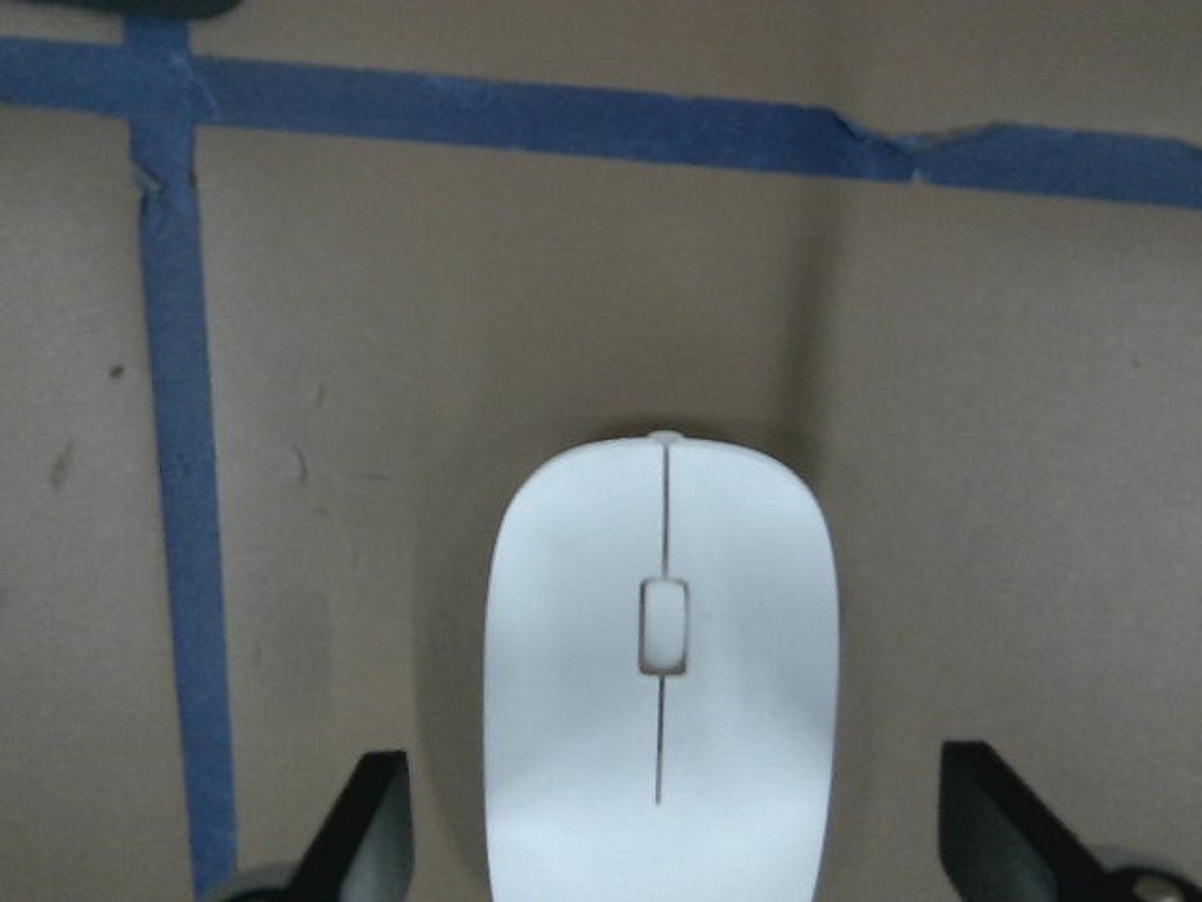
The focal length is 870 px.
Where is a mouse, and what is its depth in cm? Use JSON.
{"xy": [662, 621], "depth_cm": 14.0}
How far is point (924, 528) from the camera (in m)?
0.155
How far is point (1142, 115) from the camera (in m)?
0.133
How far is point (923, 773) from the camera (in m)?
0.171
